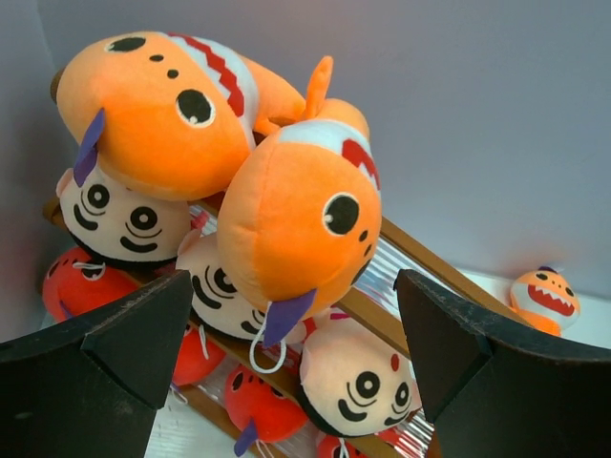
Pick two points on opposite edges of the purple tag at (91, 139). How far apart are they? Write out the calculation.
True size ~ 4.2 cm
Edges: (78, 186), (100, 109)
Apparent size = sqrt((100 - 78)**2 + (186 - 109)**2) = 80 px
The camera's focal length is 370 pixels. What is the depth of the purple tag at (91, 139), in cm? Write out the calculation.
Depth = focal length * true size / apparent size = 370 * 4.2 / 80 = 19.4 cm
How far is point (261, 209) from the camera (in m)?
0.193
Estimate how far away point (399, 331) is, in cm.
29.5
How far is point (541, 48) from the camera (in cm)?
37.5
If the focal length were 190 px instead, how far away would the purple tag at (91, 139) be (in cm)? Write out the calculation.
Depth = focal length * true size / apparent size = 190 * 4.2 / 80 = 10.0 cm
